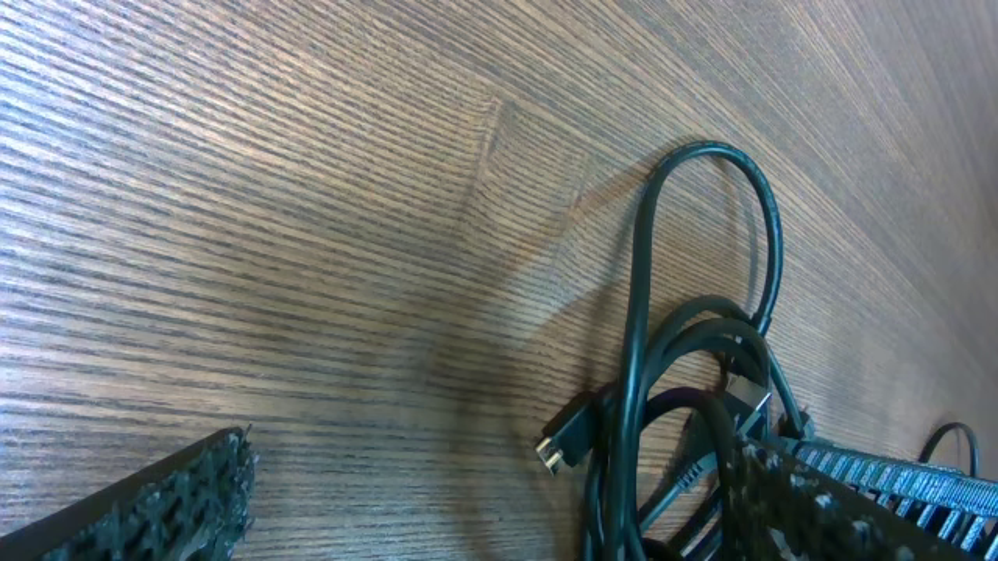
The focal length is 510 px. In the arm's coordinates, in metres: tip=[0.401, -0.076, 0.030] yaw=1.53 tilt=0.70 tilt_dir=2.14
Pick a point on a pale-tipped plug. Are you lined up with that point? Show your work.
Pale-tipped plug: at (562, 441)
Spot straight below the gripper: (399, 399)
Offset right in the picture: about 0.053 m
Offset up in the picture: about -0.022 m
Picture right, in the arm's axes = (cos(yaw), sin(yaw)) = (cos(1.53), sin(1.53)) = (0.041, 0.999)
Picture up, in the arm's axes = (-sin(yaw), cos(yaw)) = (-0.999, 0.041)
Move = offset right * picture right + offset up * picture up = 0.053 * (0.041, 0.999) + (-0.022) * (-0.999, 0.041) = (0.024, 0.052) m
New position = tip + move = (0.401, -0.076) + (0.024, 0.052) = (0.425, -0.024) m
Length of the move = sqrt(0.024^2 + 0.052^2) = 0.057 m
Lined up (within 0.02 m)? 0.057 >= 0.02, so no
